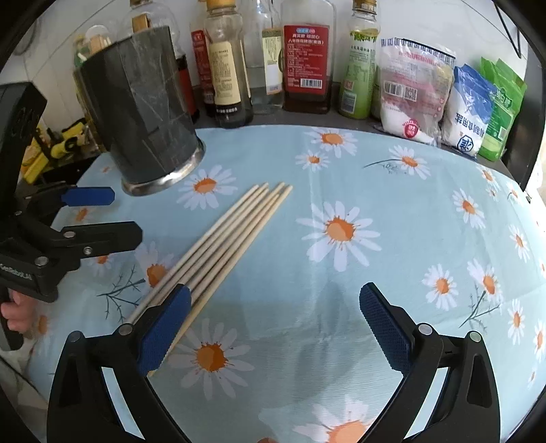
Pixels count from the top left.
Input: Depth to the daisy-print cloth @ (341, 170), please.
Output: approx. 0.204 m
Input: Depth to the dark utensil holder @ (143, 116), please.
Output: approx. 0.140 m
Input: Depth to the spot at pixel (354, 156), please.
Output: approx. 0.218 m
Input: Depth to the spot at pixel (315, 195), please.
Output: approx. 0.185 m
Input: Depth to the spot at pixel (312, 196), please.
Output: approx. 0.184 m
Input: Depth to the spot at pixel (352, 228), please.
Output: approx. 0.162 m
